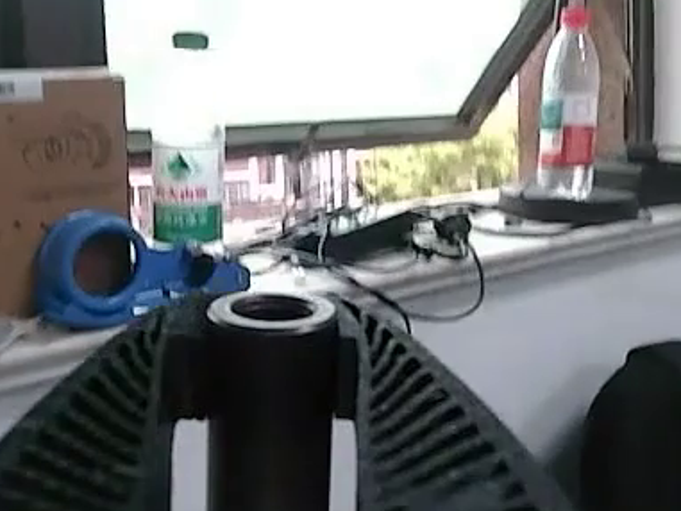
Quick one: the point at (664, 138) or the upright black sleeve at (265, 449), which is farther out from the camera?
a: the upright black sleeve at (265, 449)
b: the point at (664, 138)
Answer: b
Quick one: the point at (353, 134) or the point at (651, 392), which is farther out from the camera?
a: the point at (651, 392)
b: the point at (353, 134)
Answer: b
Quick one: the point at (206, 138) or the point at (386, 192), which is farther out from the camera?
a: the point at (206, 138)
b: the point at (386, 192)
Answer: b
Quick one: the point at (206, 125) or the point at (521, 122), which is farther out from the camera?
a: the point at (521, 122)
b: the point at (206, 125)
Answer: a
